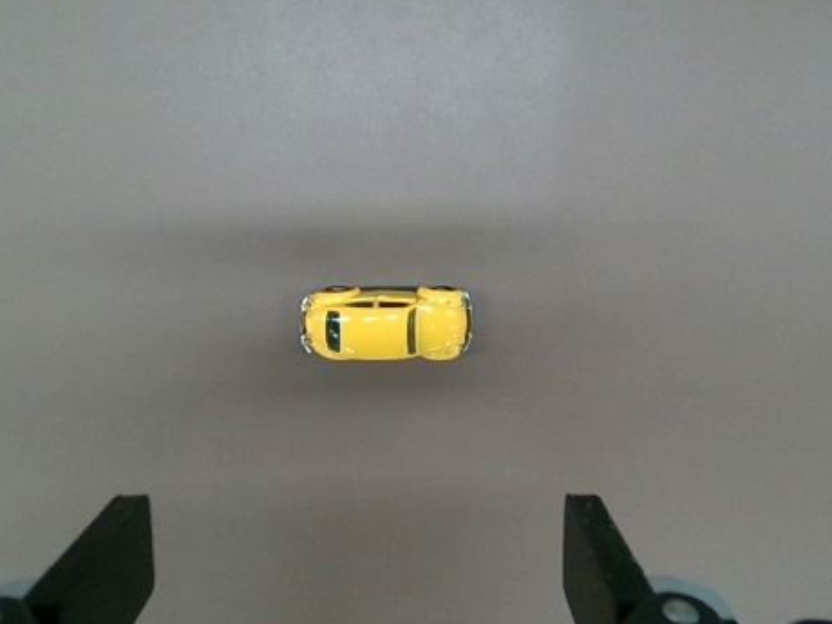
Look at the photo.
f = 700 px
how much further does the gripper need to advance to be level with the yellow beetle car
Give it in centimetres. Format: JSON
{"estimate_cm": 27.1}

